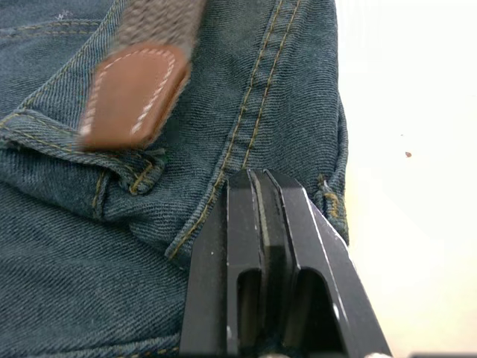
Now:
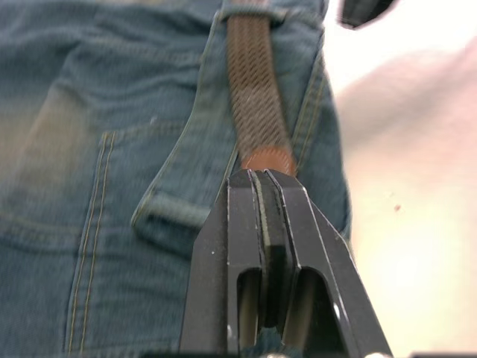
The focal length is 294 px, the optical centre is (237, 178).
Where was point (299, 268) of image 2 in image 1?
on the gripper
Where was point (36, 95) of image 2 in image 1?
out of view
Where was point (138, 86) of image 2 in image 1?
out of view
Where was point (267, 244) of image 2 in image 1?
on the gripper
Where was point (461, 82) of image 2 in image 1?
out of view
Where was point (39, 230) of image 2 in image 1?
out of view
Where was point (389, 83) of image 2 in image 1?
out of view
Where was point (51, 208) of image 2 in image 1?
out of view
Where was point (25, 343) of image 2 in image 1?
out of view
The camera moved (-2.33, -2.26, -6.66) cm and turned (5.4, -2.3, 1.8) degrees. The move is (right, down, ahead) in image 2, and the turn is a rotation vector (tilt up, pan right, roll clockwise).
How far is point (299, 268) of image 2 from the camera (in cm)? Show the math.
In image 1: it moves with the camera, so can't triangulate
Estimated depth: about 5.7 cm
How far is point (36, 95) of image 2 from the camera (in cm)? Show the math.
In image 1: out of view, so can't triangulate
Estimated depth: about 27.2 cm
